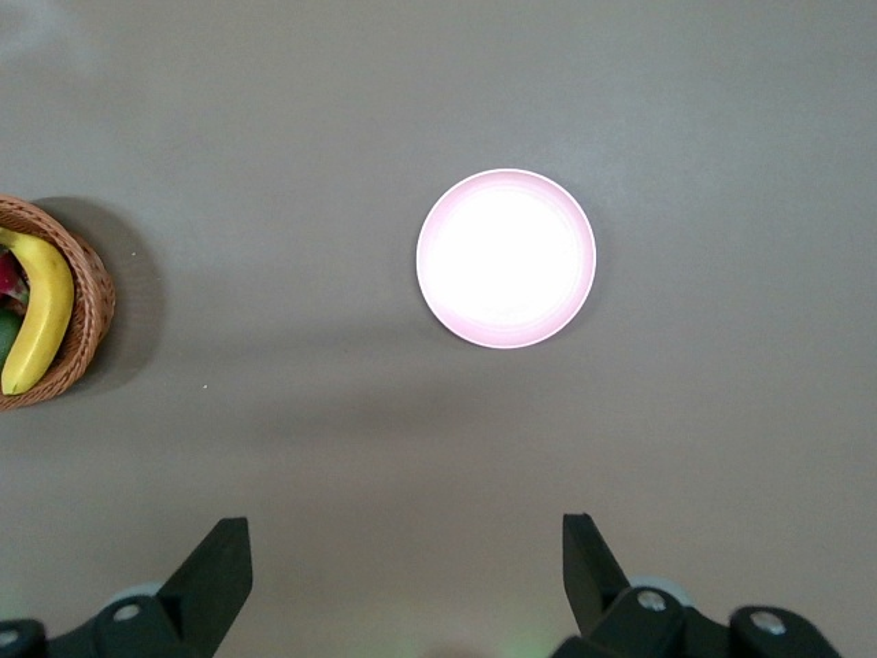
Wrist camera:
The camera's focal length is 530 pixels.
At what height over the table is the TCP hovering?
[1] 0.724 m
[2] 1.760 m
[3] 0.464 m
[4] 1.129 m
[3] 0.464 m
